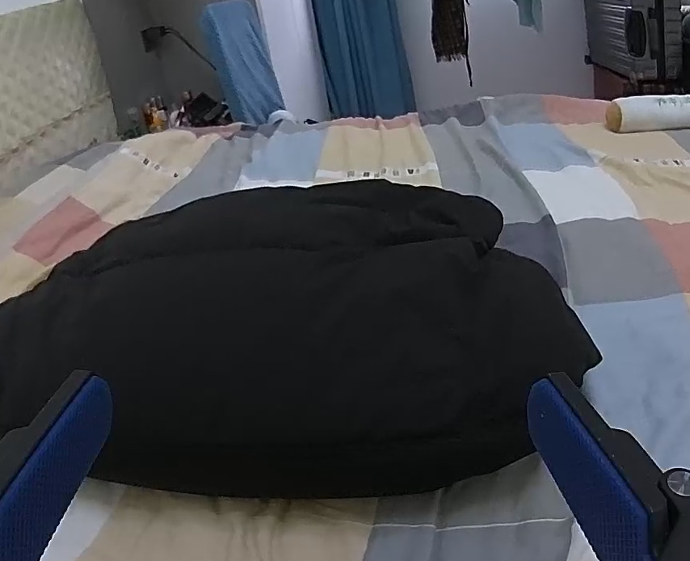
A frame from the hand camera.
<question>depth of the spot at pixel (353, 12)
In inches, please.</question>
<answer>82.8 in</answer>
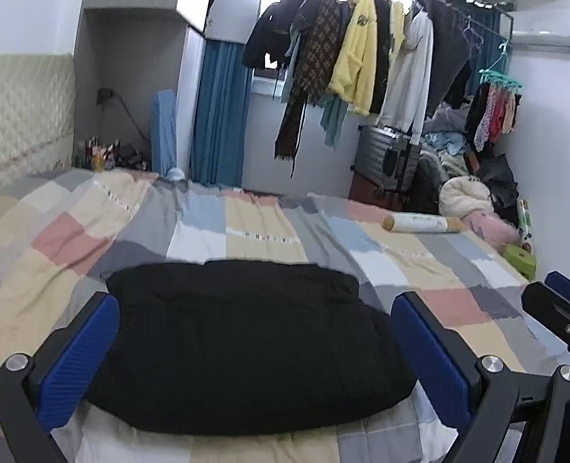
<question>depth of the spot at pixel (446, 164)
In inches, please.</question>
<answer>85.4 in</answer>
